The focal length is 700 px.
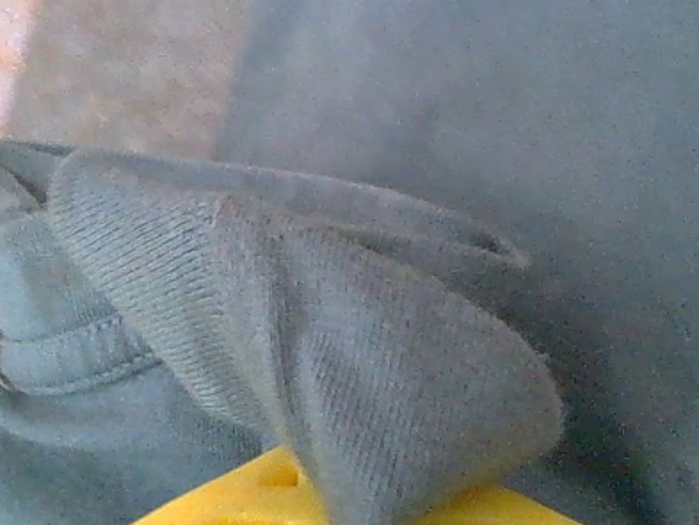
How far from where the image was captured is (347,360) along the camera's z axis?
7.2 cm

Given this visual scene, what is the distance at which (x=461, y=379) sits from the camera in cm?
7.2

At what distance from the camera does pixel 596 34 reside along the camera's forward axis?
0.547 feet

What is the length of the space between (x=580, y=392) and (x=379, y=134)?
0.106m

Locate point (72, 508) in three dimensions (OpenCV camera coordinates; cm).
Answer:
(-6.0, 5.3, 15.5)

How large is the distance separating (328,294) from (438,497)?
2.4 centimetres

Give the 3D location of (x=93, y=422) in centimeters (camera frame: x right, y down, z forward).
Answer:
(-5.3, 3.3, 14.6)

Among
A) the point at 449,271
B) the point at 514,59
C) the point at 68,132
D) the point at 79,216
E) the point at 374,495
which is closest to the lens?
the point at 374,495

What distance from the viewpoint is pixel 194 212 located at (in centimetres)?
8.8

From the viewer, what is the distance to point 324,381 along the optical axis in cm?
7.2

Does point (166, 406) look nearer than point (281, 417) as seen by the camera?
No

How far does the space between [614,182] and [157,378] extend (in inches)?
4.26

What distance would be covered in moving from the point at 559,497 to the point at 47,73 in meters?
0.468

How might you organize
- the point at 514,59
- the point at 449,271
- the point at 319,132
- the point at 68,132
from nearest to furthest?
the point at 449,271 → the point at 514,59 → the point at 319,132 → the point at 68,132

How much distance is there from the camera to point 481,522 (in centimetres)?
7.2

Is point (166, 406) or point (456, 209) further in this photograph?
point (456, 209)

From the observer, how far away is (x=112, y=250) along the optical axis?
93 mm

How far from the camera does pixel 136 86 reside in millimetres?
374

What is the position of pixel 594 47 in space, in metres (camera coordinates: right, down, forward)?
(0.060, -0.053, 0.167)

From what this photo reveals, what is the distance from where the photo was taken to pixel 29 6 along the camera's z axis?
610mm

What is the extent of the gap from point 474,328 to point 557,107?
113 mm

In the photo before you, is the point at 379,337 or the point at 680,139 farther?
the point at 680,139
